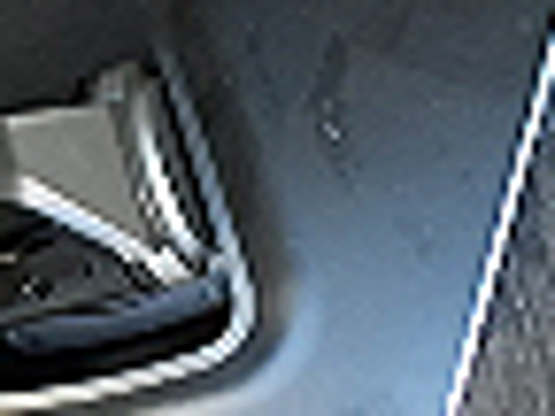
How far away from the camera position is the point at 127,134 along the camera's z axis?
1.059 ft

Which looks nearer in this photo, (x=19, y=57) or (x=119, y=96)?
(x=119, y=96)

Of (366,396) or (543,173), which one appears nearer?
(366,396)

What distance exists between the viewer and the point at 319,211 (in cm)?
40.5

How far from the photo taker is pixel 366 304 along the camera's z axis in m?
0.40

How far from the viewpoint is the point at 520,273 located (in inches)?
27.61

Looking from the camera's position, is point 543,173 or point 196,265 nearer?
point 196,265

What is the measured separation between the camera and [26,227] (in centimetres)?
27.1

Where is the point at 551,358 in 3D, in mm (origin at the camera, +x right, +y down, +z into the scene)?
(250, 139, 711)

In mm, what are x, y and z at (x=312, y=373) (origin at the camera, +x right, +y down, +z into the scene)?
(18, 95, 409)

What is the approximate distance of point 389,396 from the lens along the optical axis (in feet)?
1.33

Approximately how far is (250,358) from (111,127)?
6.84 inches

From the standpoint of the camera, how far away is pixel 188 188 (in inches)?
14.47

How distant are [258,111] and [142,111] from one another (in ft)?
0.30

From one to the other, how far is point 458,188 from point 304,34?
0.401 ft

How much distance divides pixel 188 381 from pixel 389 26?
24.0 cm

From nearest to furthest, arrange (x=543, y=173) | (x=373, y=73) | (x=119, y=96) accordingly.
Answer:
(x=119, y=96), (x=373, y=73), (x=543, y=173)

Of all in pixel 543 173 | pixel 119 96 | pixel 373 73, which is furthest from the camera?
pixel 543 173

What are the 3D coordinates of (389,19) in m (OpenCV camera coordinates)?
(0.062, -0.108, 0.398)

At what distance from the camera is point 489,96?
39.3 cm

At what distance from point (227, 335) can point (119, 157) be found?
131mm

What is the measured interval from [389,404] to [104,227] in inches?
8.05

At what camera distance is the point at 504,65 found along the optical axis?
39.2 cm
